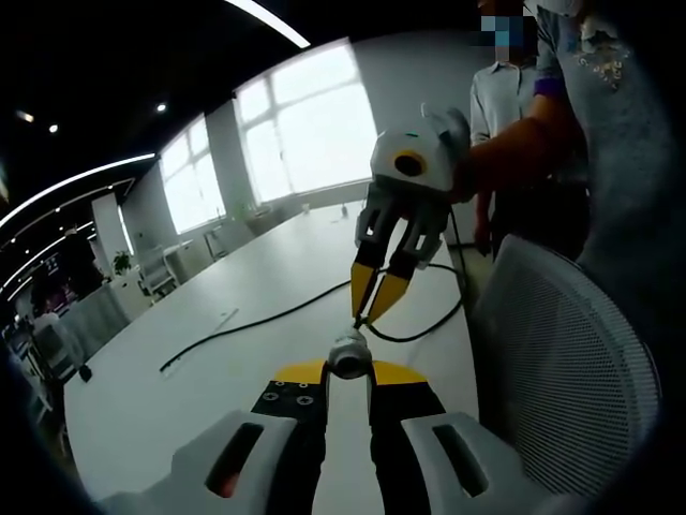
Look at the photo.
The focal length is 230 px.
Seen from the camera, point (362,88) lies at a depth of 204 cm.
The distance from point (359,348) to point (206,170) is 424 cm.
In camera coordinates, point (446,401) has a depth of 23 cm.
